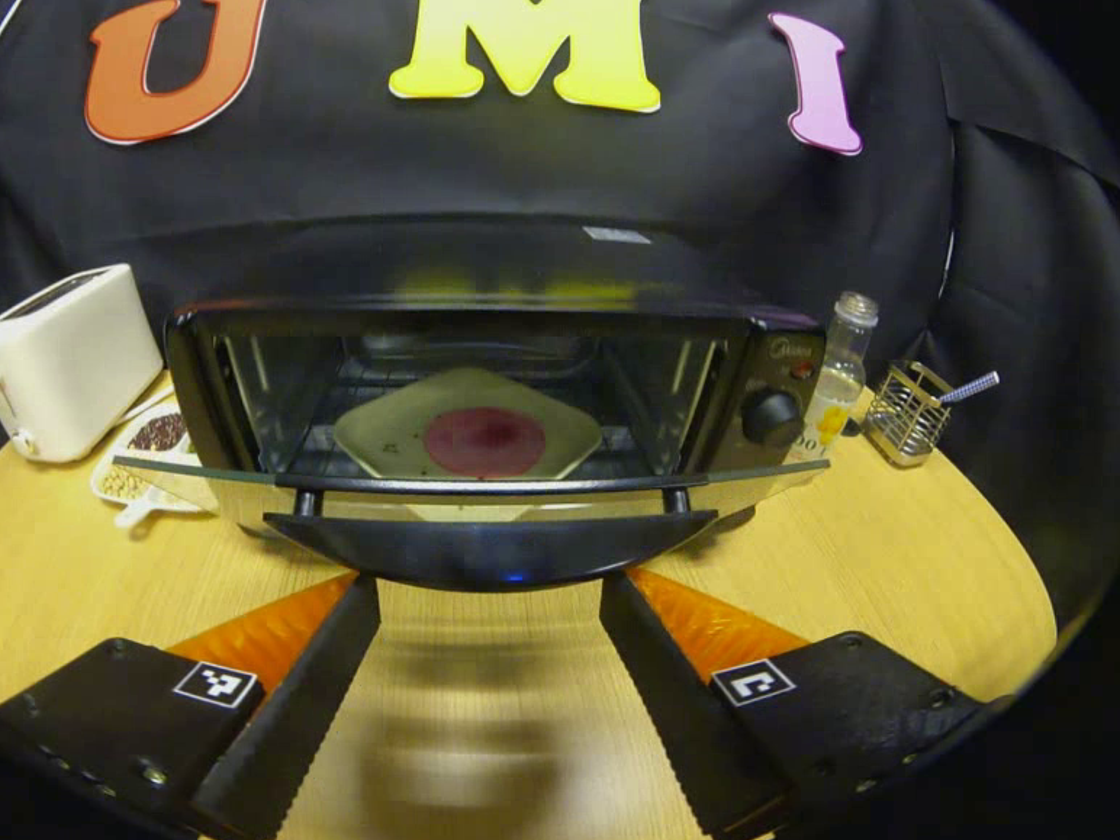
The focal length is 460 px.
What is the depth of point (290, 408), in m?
0.268
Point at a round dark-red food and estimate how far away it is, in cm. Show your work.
Position in the image: (482, 441)
Edges: (424, 441), (544, 441)
Size in the image = 544 - 424 = 120 px
True size ~ 7.5 cm
Depth = focal length * true size / size in the image = 460 * 7.5 / 120 = 28.8 cm
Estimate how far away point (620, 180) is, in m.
0.487
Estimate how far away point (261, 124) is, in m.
0.399
